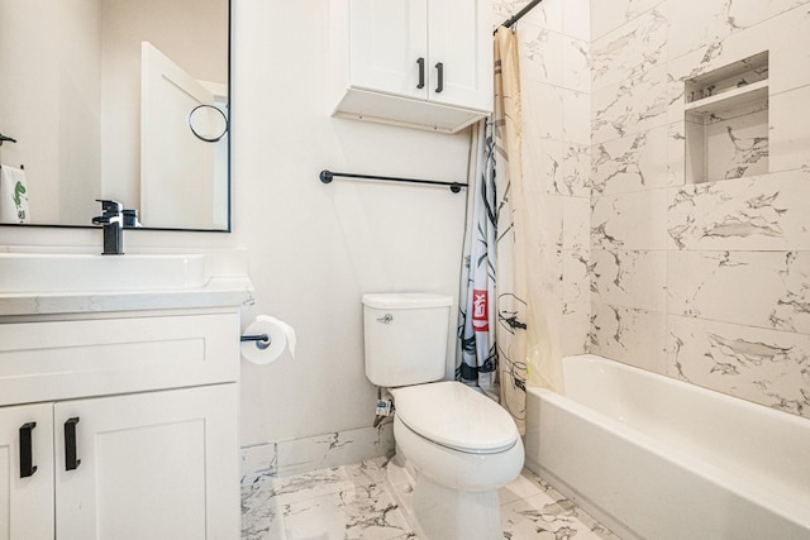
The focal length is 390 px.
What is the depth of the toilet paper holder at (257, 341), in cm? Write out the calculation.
Opposite edges: (240, 341), (270, 340)
Real span: about 9.4 cm
Apparent span = sqrt((270 - 240)^2 + (341 - 340)^2) = 30 px
Depth = focal length * real span / apparent span = 390 * 9.4 / 30 = 122.2 cm
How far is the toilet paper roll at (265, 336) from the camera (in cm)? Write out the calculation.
Opposite edges: (240, 339), (296, 339)
Real span: about 17.3 cm
Apparent span = 296 - 240 = 56 px
Depth = focal length * real span / apparent span = 390 * 17.3 / 56 = 120.5 cm
